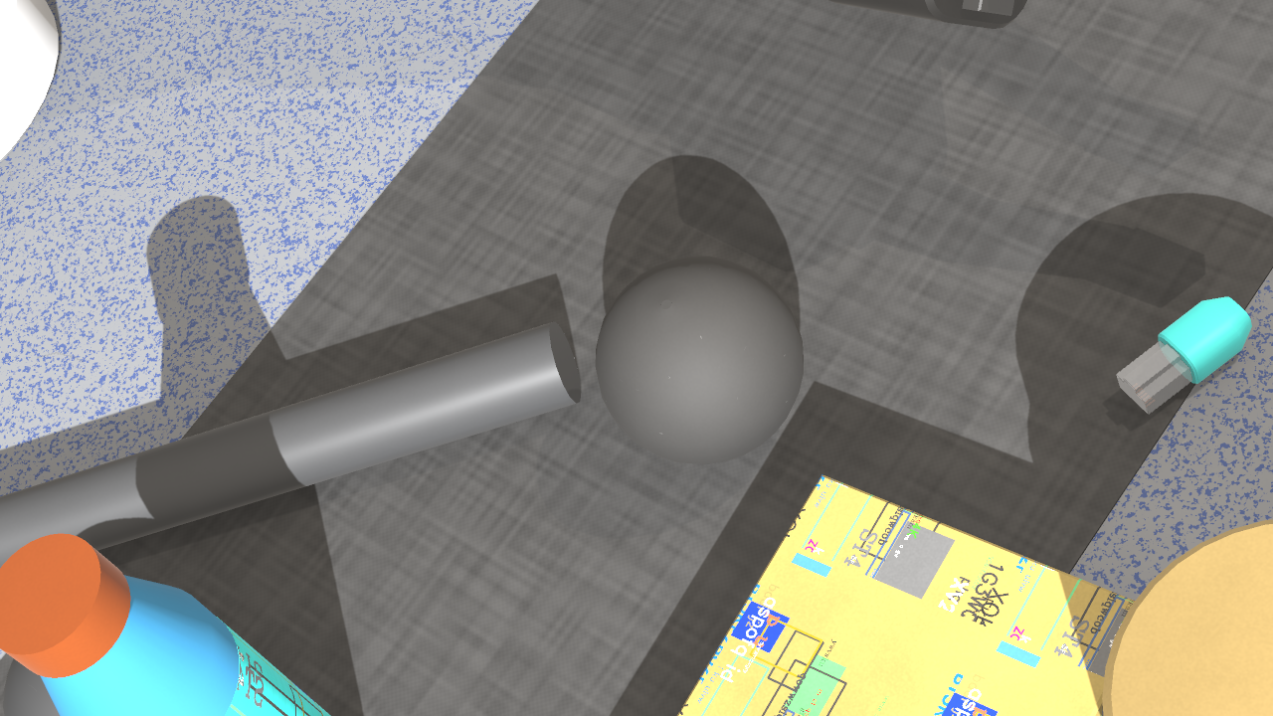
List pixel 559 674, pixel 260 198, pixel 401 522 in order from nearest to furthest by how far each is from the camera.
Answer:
pixel 559 674 < pixel 401 522 < pixel 260 198

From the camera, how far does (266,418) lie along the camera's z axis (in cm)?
63.1

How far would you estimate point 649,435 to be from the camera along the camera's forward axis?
57.0cm

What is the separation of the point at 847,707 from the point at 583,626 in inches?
4.02

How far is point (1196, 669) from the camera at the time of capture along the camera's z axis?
407mm

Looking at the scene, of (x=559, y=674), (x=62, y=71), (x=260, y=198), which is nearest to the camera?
(x=559, y=674)

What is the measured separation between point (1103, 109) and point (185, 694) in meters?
0.31

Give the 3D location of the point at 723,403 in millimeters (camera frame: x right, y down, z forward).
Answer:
(23, 12, 559)

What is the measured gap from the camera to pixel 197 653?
50.4cm

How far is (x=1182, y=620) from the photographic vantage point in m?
0.41

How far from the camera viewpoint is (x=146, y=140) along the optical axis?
2.460 ft

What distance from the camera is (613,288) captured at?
0.65 meters

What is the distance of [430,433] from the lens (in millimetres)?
618

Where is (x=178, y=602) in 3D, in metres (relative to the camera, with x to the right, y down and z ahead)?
(-0.109, 0.058, 0.509)

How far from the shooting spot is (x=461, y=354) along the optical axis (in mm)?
619

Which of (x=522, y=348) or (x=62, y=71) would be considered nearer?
(x=522, y=348)

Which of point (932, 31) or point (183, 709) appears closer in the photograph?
point (183, 709)

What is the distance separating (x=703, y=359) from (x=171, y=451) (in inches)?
6.93

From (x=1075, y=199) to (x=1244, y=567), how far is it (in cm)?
20.9

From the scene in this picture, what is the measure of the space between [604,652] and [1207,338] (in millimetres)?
180

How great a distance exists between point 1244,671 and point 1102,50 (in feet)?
0.89

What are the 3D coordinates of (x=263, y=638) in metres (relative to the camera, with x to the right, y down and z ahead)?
(-0.108, 0.081, 0.620)
